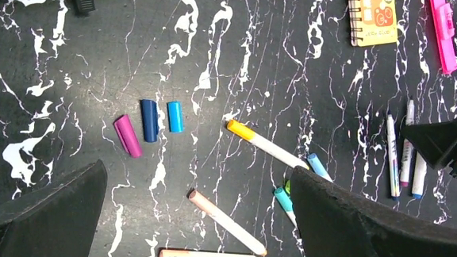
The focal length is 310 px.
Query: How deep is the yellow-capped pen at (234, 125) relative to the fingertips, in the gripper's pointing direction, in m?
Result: 0.140 meters.
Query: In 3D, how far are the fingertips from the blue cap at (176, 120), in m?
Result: 0.164 meters.
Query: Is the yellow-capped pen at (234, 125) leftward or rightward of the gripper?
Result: Right.
